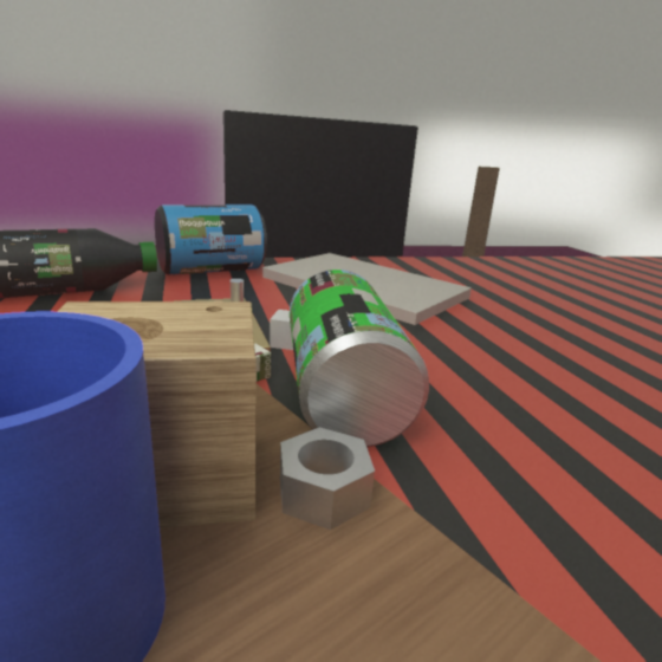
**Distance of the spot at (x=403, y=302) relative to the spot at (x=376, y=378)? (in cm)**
around 22.8 cm

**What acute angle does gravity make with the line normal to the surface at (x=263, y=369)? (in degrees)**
around 90 degrees

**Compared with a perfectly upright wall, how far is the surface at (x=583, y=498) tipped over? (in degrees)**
around 90 degrees

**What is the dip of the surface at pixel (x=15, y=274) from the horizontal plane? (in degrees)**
around 85 degrees

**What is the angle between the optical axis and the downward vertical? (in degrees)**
around 68 degrees

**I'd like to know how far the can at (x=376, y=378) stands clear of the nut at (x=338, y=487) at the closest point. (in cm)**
around 0.7 cm

